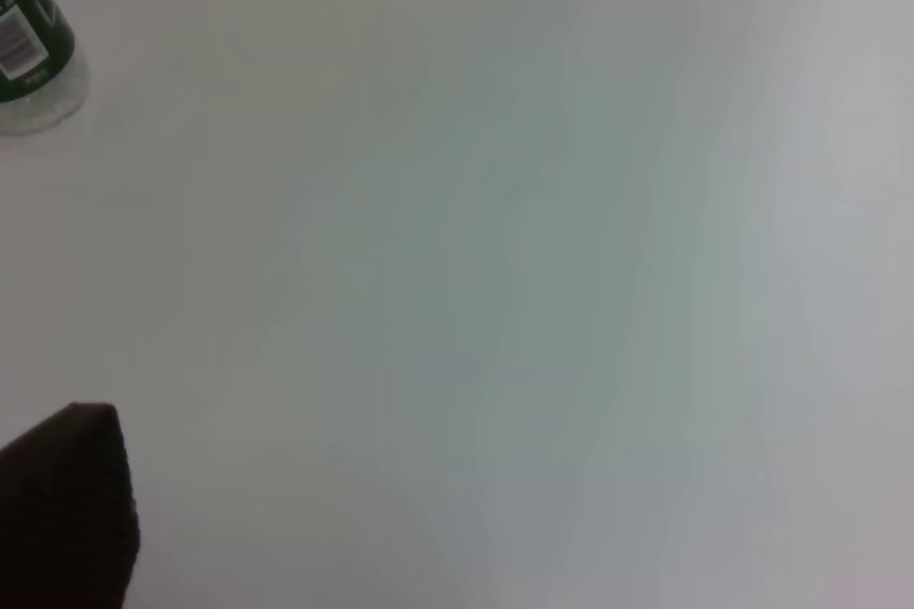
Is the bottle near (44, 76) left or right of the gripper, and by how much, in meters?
0.225 metres to the left
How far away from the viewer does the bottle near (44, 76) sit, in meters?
0.464 metres
